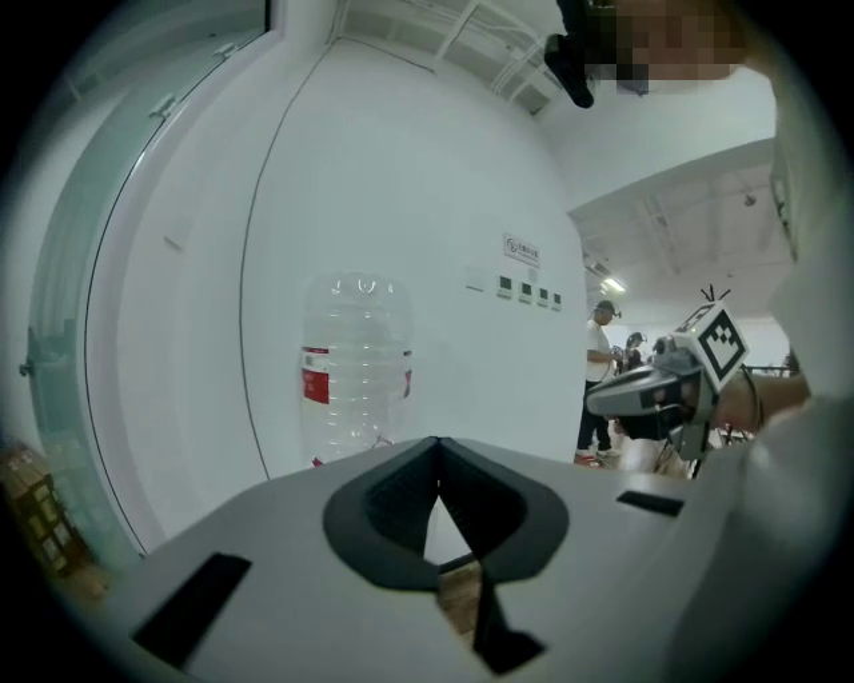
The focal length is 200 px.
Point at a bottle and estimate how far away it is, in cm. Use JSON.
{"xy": [354, 366], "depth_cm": 34.3}
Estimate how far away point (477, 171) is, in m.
0.79
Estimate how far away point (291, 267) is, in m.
0.49
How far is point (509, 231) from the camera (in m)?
0.85
